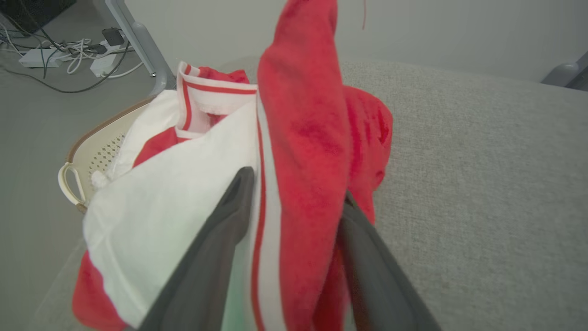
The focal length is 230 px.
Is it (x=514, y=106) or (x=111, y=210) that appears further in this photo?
(x=514, y=106)

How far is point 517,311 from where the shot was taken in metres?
0.102

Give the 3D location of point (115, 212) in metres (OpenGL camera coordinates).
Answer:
(-0.090, -0.027, -0.111)

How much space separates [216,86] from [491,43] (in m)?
0.506

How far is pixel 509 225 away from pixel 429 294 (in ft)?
0.216

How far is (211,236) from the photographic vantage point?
0.070 meters

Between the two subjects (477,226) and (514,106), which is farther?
(514,106)

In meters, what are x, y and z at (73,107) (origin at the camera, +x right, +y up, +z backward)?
(-0.890, 0.211, -0.874)

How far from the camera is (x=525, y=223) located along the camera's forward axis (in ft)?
0.406

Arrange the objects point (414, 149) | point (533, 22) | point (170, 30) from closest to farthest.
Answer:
point (414, 149), point (533, 22), point (170, 30)

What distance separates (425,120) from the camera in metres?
0.175

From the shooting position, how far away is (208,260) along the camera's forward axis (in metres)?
0.064

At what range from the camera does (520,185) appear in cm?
13.7

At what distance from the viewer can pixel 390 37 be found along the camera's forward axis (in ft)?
1.439

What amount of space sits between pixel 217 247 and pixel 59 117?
1.214m

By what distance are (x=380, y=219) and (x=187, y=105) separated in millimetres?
149

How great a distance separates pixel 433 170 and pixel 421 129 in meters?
0.037

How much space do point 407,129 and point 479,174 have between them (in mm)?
55

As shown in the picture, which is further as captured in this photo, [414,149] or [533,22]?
[533,22]

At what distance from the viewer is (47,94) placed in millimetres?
982

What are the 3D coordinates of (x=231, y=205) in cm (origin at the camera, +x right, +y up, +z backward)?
(-2.2, -1.7, -8.2)

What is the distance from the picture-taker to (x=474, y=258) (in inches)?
4.60

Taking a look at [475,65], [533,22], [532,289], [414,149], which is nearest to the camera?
[532,289]
